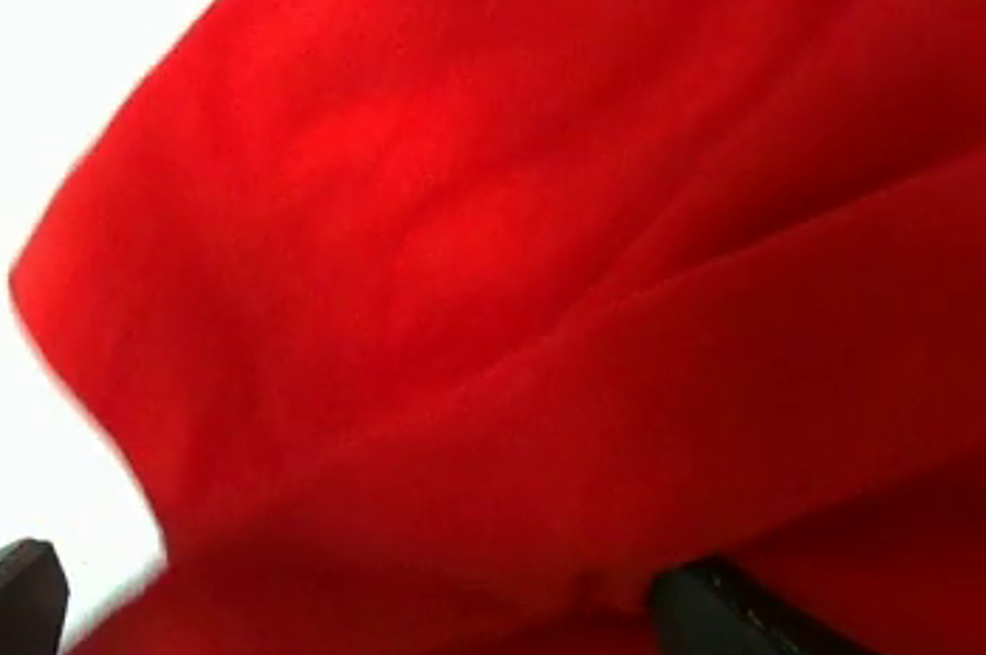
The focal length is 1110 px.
Lateral shift needed to align the end effector with the cloth at column 752, row 156?
Answer:
44 millimetres right.
How far ahead along the tool axis is the cloth at column 752, row 156 from the TCP?
Answer:
Estimated 18 millimetres.
